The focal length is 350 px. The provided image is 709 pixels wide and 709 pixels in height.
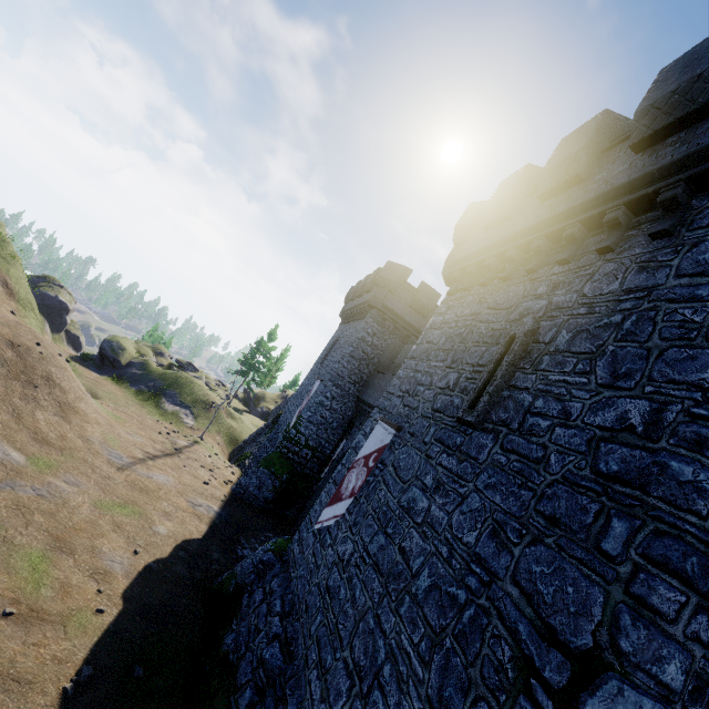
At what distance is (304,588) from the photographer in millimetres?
9391

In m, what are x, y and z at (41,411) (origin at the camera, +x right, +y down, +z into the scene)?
(-13.67, 2.49, 15.48)

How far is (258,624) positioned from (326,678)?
334cm

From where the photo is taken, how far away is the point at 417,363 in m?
11.7

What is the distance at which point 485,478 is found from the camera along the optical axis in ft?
20.2

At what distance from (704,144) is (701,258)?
6.79ft

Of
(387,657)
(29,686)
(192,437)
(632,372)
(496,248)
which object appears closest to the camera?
(632,372)

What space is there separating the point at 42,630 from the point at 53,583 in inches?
56.2

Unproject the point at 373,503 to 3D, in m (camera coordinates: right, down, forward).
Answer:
(0.49, 3.74, 8.89)

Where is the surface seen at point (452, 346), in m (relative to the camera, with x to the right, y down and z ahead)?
(2.84, -0.24, 10.27)

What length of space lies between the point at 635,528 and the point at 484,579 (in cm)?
214

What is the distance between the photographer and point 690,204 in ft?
19.1

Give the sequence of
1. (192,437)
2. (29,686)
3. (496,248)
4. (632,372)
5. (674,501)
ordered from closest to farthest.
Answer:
(674,501) < (632,372) < (29,686) < (496,248) < (192,437)

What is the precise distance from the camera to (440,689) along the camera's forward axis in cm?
467

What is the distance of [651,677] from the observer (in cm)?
338

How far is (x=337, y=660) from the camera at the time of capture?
6680 millimetres

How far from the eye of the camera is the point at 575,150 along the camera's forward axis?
8.43 metres

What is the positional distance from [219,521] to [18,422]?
9.07 meters

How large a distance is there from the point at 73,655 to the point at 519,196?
1632 cm

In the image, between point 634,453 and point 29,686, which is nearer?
point 634,453

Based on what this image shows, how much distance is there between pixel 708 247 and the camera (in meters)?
5.10

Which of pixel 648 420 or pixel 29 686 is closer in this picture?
pixel 648 420

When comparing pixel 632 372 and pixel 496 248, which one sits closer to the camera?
pixel 632 372
